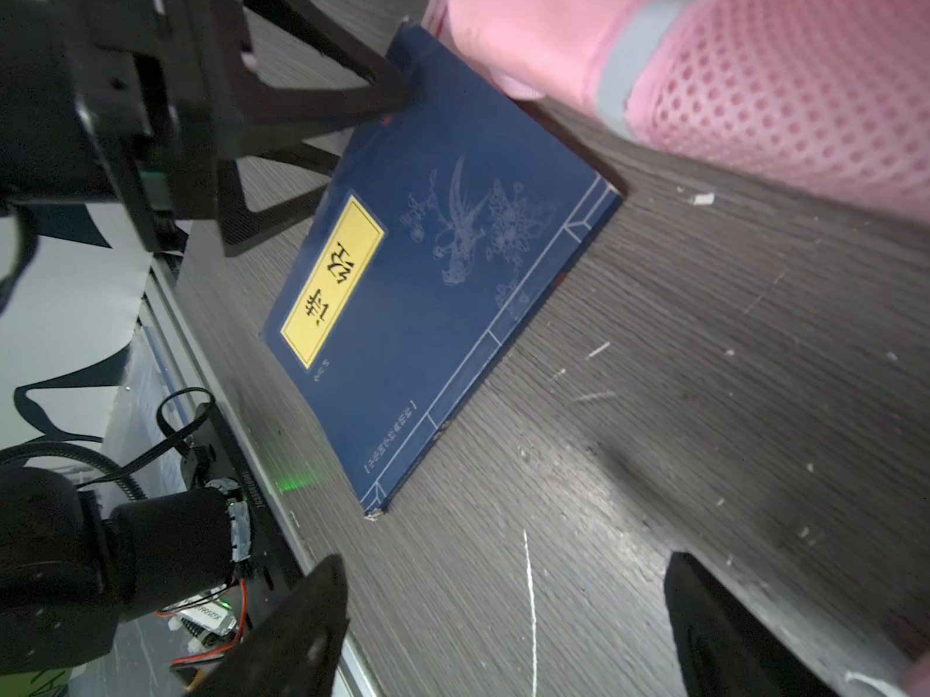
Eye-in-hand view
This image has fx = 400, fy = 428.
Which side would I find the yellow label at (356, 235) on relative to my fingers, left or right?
left
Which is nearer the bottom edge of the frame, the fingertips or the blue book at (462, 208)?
the fingertips
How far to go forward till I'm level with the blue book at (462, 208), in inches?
about 4.7 inches
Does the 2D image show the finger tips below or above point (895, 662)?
above
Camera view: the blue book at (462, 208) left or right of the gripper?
left
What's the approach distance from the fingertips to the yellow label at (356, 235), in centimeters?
about 14.8 centimeters
